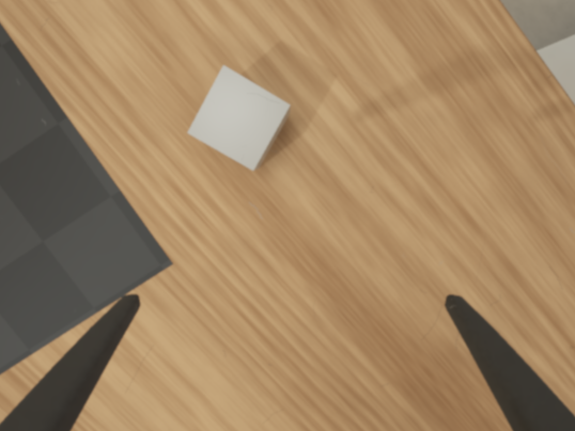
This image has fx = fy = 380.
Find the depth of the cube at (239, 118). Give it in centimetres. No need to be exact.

17cm or so.

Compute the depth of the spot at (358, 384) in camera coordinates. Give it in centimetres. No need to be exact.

It's about 22cm away.

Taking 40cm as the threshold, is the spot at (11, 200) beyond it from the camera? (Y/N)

N

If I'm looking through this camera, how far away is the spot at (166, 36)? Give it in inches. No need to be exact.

Roughly 8in.

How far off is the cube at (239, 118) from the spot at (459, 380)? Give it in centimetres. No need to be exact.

Around 19cm.

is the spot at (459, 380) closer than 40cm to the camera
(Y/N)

Y

